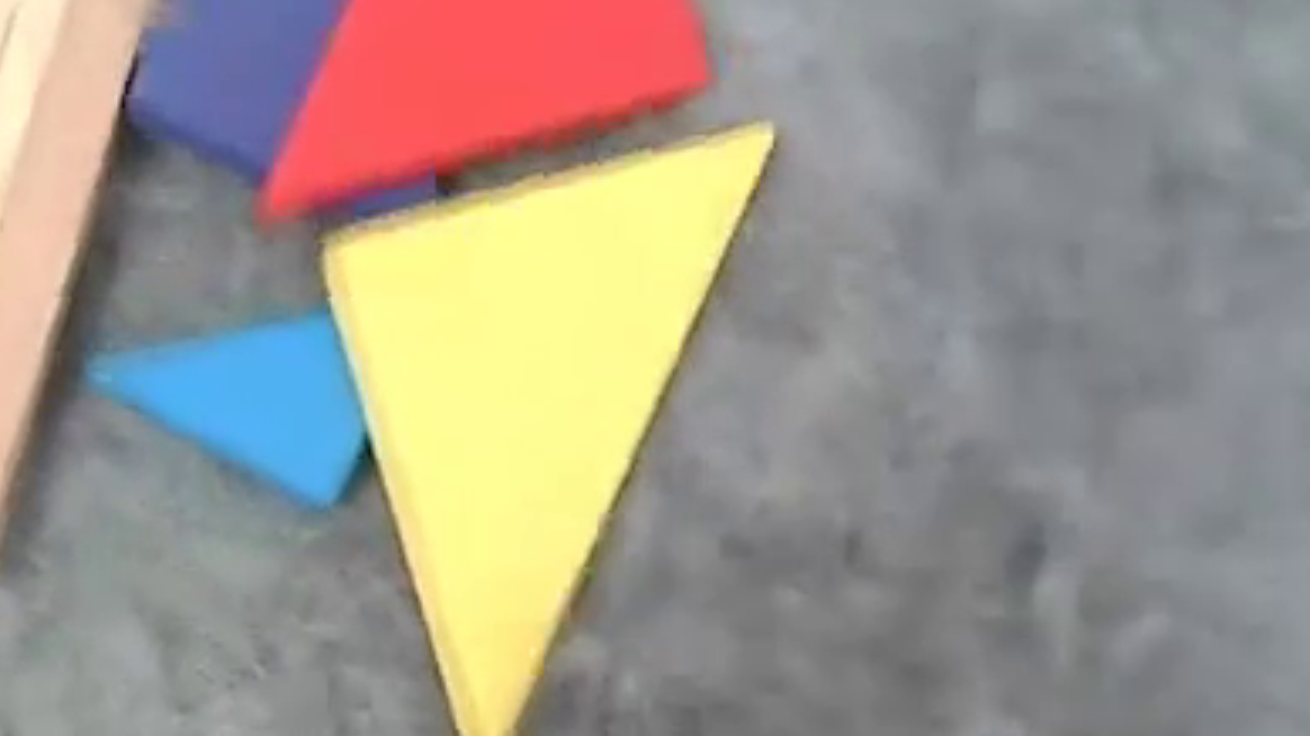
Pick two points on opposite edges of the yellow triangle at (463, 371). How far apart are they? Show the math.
Actual size ≈ 4.4 cm
Opposite edges: (337, 316), (639, 449)
Size in the image = √((639 − 337)² + (449 − 316)²) = 330 px
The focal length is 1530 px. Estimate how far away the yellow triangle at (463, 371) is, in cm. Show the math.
Depth = focal length × actual size / size in the image = 1530 × 4.4 / 330 = 20.4 cm
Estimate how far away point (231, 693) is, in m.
0.202
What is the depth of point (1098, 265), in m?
0.232
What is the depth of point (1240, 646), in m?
0.234
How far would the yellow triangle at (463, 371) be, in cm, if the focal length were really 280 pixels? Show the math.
Depth = focal length × actual size / size in the image = 280 × 4.4 / 330 = 3.7 cm
